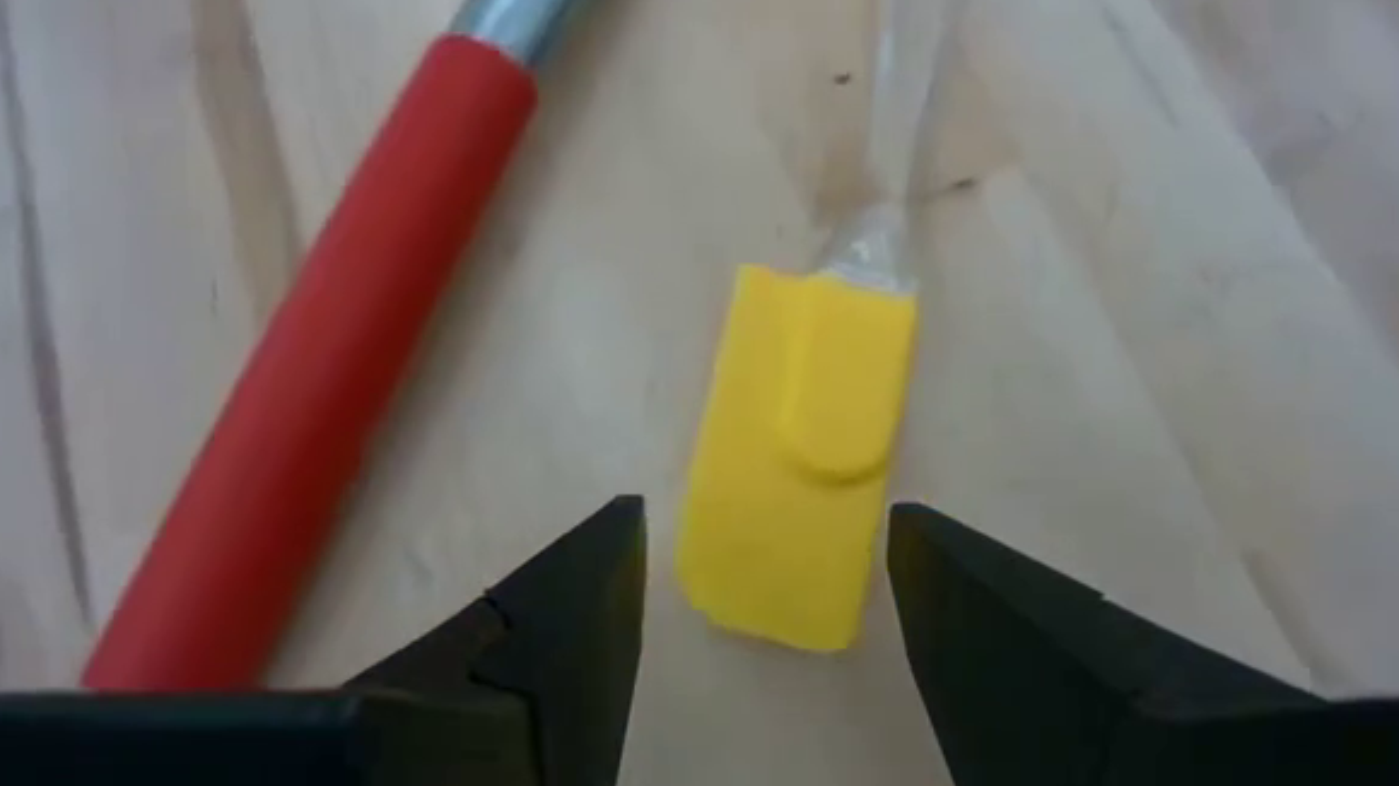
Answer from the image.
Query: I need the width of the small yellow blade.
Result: 31 millimeters
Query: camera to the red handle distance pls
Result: 108 millimeters
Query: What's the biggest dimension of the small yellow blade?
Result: 61 millimeters
